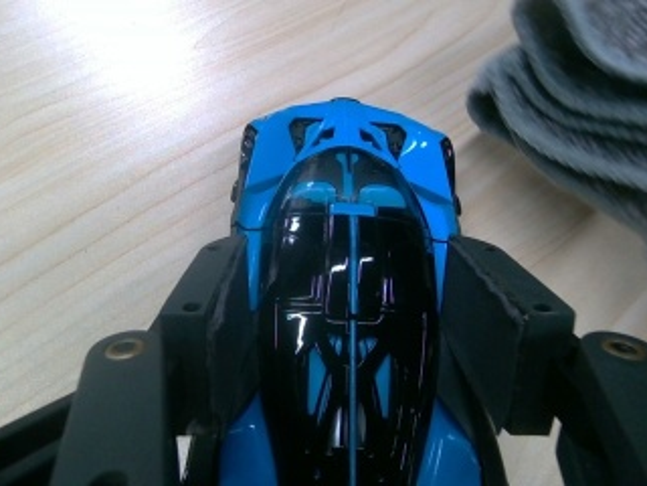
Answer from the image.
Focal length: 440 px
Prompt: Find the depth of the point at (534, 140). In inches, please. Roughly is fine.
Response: approximately 6 inches

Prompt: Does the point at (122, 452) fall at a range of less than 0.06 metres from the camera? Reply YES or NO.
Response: YES

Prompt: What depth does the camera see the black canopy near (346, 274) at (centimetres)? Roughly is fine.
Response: approximately 9 centimetres

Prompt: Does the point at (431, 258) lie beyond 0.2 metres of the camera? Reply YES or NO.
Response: NO

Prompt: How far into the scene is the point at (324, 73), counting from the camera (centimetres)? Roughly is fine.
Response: approximately 19 centimetres

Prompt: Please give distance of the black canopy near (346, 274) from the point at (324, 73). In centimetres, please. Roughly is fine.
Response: approximately 13 centimetres

